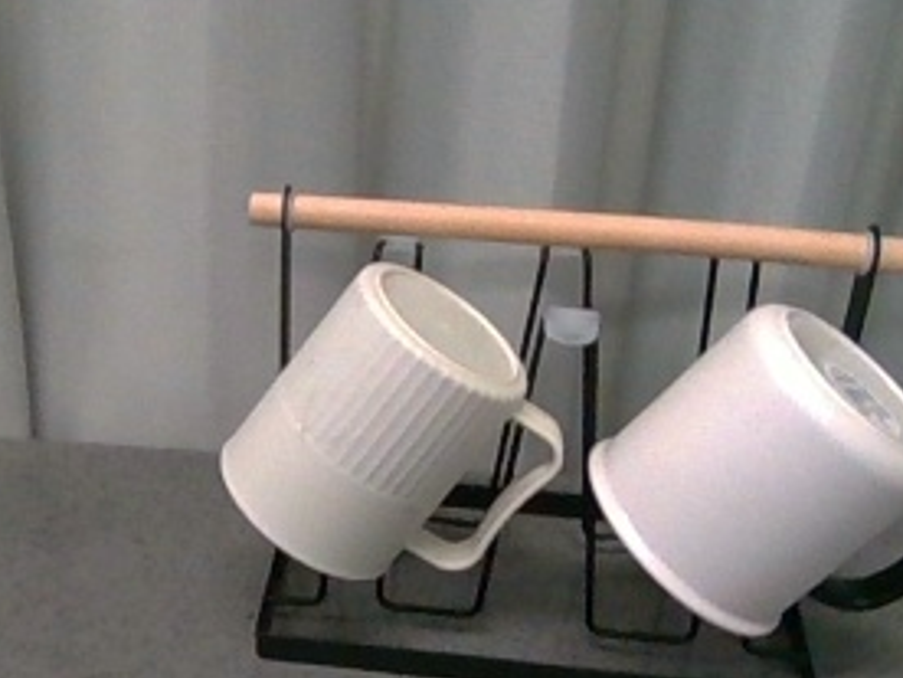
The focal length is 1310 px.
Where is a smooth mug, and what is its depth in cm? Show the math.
Location: (760, 489)
Edge pixels: (672, 591), (902, 391)
Apparent size = √((902 − 672)² + (591 − 391)²) = 305 px
Physical size ≈ 10.8 cm
Depth = focal length × physical size / apparent size = 1310 × 10.8 / 305 = 46.4 cm
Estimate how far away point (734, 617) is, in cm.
46.5
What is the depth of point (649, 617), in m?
0.559
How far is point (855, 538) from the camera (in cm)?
44.7
